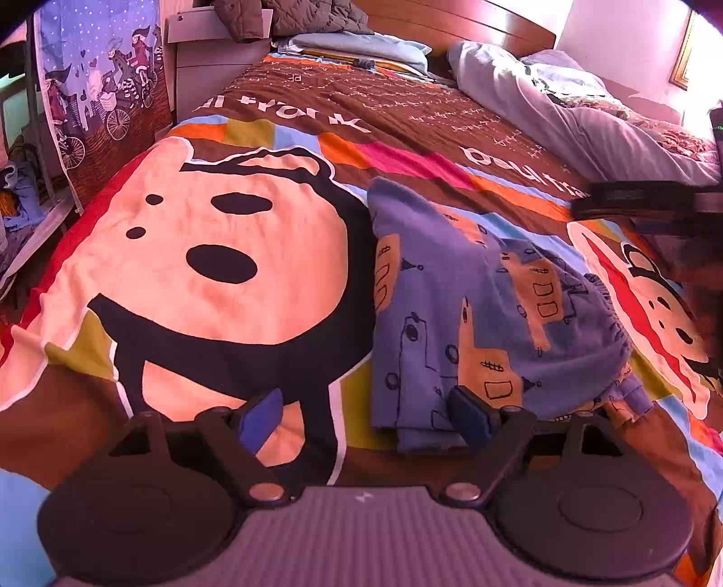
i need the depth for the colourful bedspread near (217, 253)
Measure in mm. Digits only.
198
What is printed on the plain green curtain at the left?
The hanging cloth at the left isn't plain green; it is purplish-blue and brown, with figures on bicycles printed on it.
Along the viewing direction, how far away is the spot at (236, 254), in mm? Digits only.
203
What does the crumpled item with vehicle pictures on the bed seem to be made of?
It seems to be made of soft fabric.
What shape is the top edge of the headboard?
The top edge of the headboard is curved like a gentle arch.
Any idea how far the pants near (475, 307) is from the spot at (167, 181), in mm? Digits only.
254
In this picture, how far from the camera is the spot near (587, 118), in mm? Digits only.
622
